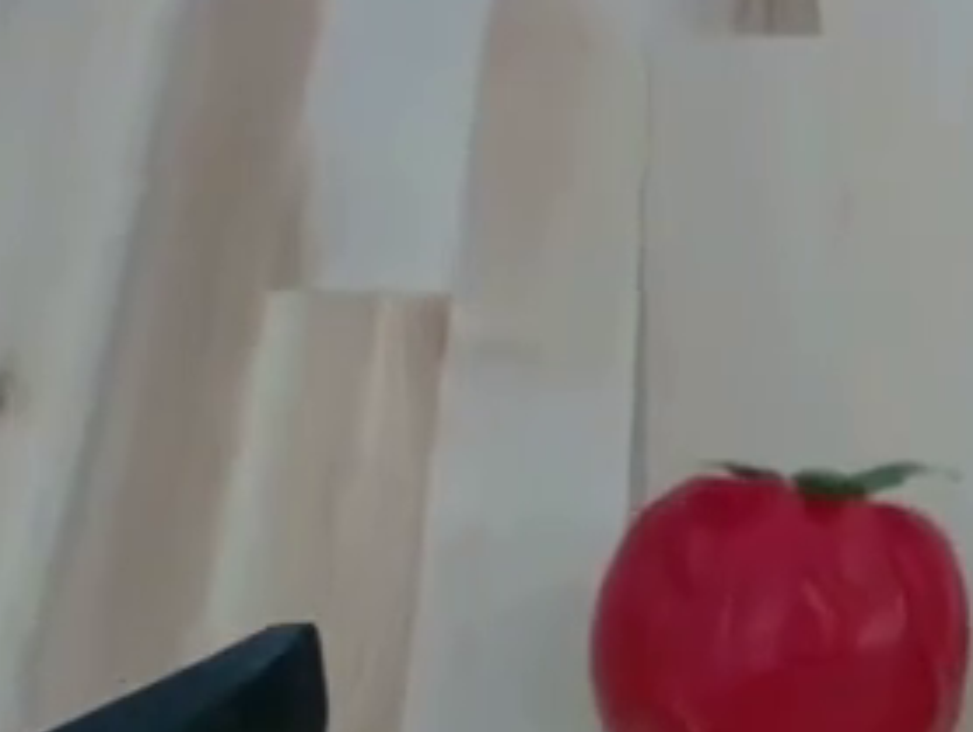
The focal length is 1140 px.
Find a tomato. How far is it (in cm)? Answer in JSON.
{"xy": [782, 635], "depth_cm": 17.1}
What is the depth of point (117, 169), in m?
0.281
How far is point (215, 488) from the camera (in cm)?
25.0
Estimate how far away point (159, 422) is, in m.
0.256
